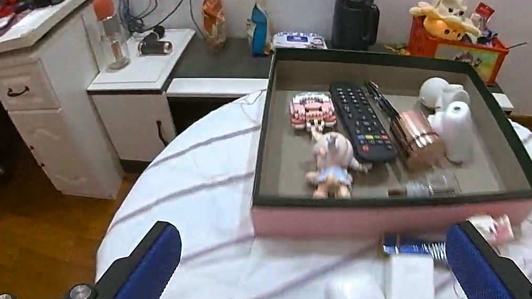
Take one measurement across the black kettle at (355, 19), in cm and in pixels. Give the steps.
Actual size ≈ 15.7 cm
Edge pixels: (332, 17), (379, 21)
Size in the image = sqrt((379 - 332)^2 + (21 - 17)^2) = 47 px
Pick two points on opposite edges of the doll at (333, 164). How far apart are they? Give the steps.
Actual size ≈ 5.2 cm
Edge pixels: (315, 162), (366, 169)
Size in the image = sqrt((366 - 315)^2 + (169 - 162)^2) = 51 px
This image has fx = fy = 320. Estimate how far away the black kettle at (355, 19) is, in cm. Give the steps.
Distance = focal length * actual size / size in the image = 320 * 15.7 / 47 = 106.9 cm
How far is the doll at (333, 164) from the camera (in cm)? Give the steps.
Distance = focal length * actual size / size in the image = 320 * 5.2 / 51 = 32.6 cm
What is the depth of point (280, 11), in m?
1.129
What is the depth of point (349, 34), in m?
1.045
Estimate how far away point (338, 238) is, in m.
0.273
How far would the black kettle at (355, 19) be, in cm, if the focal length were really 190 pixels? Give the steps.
Distance = focal length * actual size / size in the image = 190 * 15.7 / 47 = 63.5 cm
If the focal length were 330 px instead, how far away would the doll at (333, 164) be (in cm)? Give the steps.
Distance = focal length * actual size / size in the image = 330 * 5.2 / 51 = 33.6 cm
